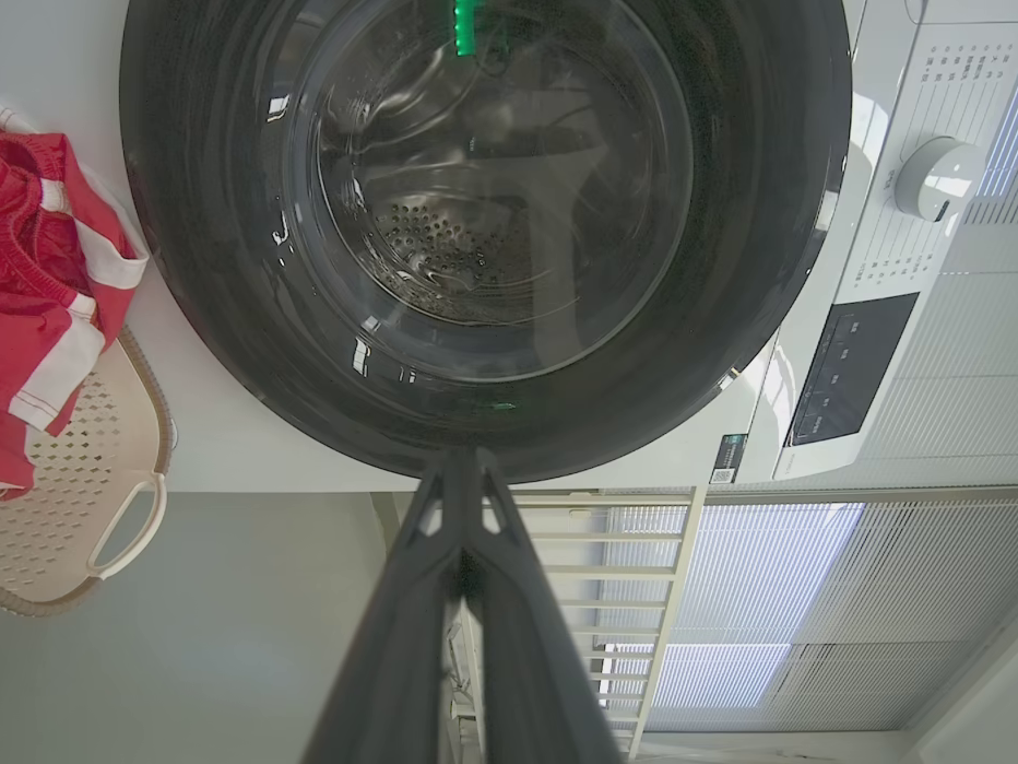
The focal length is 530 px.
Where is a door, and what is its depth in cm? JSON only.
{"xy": [221, 268], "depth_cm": 38.5}
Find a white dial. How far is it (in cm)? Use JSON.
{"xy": [932, 177], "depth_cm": 35.3}
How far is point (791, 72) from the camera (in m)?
0.291
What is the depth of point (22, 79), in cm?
35.9
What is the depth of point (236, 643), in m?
0.865
